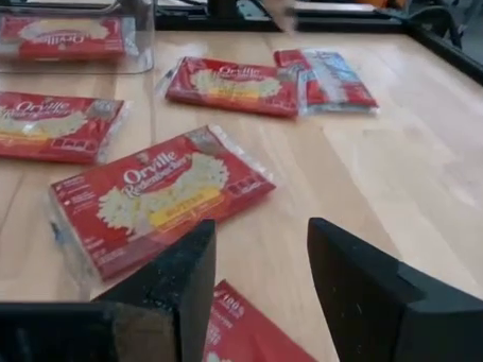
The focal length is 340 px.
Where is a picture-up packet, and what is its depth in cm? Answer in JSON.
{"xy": [160, 196], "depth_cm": 27.5}
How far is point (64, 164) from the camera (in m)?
0.31
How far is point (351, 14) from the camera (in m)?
0.67
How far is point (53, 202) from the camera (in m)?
0.27
